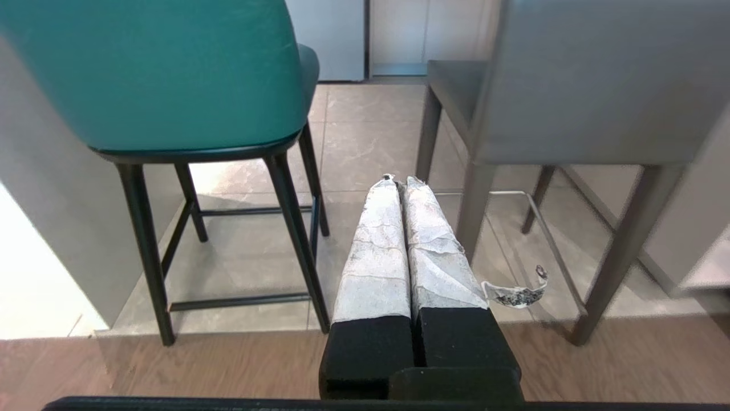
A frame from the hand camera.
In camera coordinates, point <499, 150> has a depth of 599 millimetres.
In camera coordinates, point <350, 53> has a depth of 2237 millimetres.
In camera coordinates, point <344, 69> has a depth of 2297 millimetres.
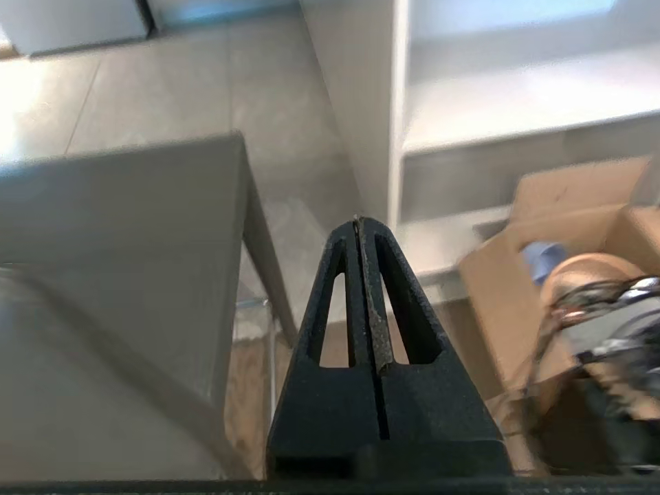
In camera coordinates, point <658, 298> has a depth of 764 millimetres.
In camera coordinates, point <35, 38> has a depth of 2110 millimetres.
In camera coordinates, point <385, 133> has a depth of 758 millimetres.
